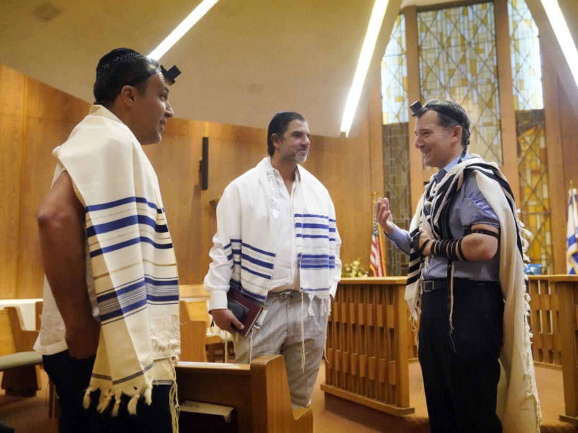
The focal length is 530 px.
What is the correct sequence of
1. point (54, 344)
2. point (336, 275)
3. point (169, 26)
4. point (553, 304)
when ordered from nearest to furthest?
point (54, 344) → point (336, 275) → point (553, 304) → point (169, 26)

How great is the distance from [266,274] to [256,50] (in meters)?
5.04

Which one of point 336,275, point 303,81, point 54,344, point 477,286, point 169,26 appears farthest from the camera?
point 303,81

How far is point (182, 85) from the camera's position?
666cm

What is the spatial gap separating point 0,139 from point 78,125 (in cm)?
582

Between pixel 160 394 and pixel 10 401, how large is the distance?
12.7ft

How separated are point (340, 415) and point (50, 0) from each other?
181 inches

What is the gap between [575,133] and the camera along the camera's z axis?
301 inches

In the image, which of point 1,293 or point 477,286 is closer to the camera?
point 477,286

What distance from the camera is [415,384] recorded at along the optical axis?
398 centimetres

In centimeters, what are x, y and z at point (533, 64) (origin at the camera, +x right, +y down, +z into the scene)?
(382, -237, 815)

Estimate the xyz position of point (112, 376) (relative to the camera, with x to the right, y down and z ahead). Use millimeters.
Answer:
(-324, 295, 978)

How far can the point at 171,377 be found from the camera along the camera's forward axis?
42.5 inches

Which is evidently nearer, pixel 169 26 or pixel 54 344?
pixel 54 344

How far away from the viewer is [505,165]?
8051mm

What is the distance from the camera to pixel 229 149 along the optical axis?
7.80m

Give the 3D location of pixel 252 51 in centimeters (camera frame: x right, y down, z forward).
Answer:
(-45, -205, 655)

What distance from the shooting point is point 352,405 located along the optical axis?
3.51 meters

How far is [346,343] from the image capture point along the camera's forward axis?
142 inches

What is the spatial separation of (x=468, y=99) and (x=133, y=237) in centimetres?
823

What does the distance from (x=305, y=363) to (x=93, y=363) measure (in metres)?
1.22

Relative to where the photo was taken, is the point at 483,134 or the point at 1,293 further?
the point at 483,134

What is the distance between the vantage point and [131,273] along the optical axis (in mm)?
1038
